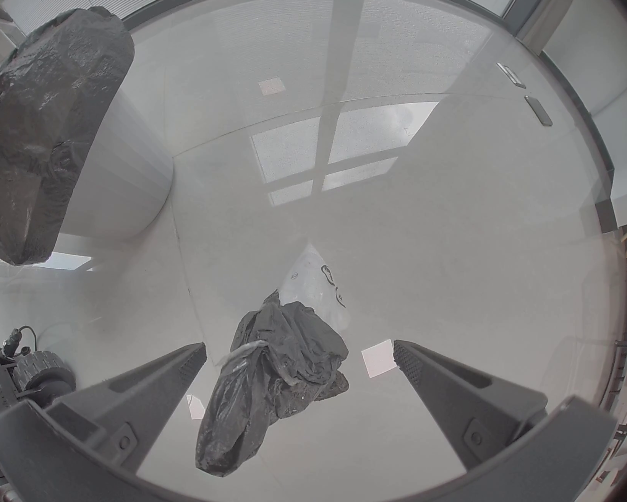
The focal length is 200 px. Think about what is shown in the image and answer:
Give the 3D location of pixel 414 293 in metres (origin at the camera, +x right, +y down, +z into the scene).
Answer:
(0.137, 0.058, 0.249)

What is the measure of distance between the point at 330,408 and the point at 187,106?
54.8 centimetres

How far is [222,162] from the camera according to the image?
0.846ft

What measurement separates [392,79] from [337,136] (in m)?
0.216

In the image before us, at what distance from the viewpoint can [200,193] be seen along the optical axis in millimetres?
249

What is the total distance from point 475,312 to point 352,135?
335 mm

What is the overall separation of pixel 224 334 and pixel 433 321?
0.283 meters

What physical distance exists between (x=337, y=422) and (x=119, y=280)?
1.259 feet

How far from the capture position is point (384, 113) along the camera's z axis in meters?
0.289

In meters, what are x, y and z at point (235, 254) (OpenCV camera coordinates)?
(-0.100, 0.005, 0.241)

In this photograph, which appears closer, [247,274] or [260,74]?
[247,274]

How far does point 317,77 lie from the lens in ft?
0.964

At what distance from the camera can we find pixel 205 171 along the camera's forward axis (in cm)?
25.4

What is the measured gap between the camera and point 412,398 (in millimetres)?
228

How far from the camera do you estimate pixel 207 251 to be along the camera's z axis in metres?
0.239

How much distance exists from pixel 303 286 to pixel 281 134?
22.7 centimetres

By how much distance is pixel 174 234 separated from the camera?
239 millimetres

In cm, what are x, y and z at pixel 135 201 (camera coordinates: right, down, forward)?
(-21.9, -6.0, 18.2)

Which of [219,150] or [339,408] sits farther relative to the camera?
[219,150]

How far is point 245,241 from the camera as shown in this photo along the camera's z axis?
24.5 cm
